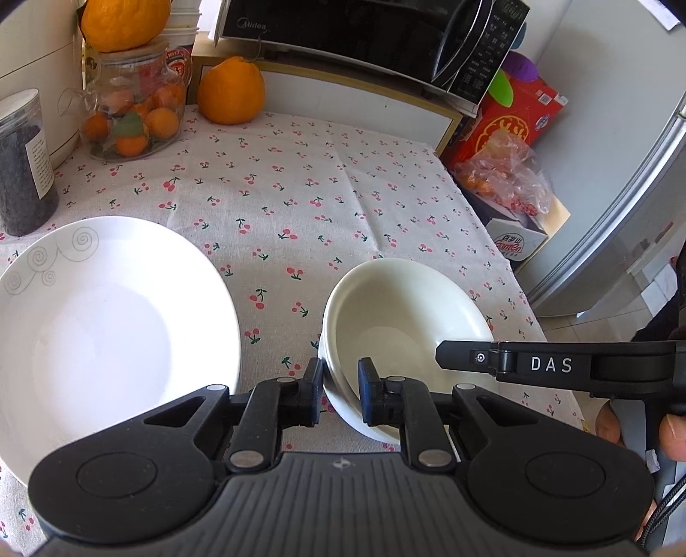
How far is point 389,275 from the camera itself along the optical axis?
7.42 inches

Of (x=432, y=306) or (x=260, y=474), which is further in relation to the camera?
(x=432, y=306)

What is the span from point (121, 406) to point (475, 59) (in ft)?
2.035

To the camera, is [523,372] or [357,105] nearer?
[523,372]

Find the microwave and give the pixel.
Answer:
[365, 37]

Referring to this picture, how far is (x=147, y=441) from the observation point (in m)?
0.058

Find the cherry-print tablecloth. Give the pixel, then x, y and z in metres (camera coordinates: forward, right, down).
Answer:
[299, 205], at (0.316, -0.041, -0.087)

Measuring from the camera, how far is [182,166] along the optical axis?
29.2cm

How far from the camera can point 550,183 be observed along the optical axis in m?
0.713

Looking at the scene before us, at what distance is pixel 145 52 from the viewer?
206mm

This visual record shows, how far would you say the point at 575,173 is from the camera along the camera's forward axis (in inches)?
24.87

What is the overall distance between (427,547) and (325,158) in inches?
16.43

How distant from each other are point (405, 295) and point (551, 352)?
0.102m

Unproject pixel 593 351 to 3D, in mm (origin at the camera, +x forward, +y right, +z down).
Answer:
(89, 94, 22)

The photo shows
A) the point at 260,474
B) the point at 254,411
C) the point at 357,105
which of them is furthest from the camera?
the point at 357,105

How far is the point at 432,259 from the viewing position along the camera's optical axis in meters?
0.331

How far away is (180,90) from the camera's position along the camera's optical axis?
28.9 cm

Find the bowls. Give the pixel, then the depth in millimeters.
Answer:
(402, 326), 201 millimeters

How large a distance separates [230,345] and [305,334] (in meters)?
0.079

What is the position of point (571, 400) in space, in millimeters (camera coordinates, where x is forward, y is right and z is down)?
(272, 258, 123)
